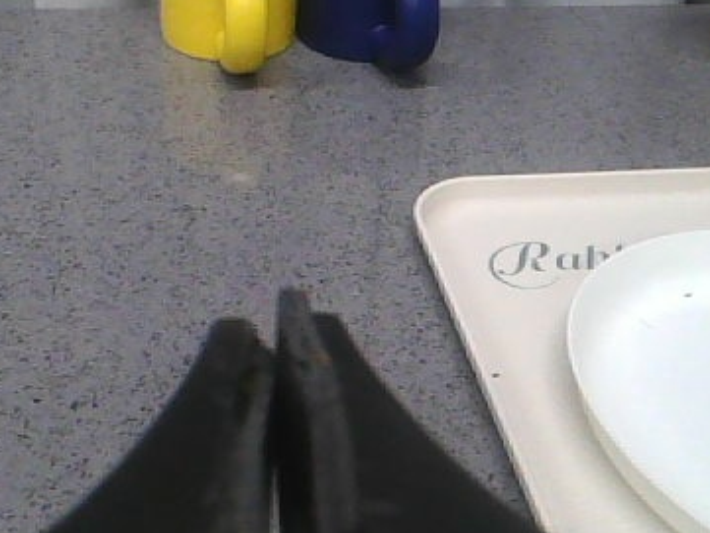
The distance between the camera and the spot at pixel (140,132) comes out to 50 centimeters.
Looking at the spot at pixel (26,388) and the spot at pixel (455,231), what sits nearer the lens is the spot at pixel (26,388).
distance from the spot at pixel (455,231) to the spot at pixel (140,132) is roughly 18 centimeters
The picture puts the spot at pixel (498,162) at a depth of 50 centimeters.
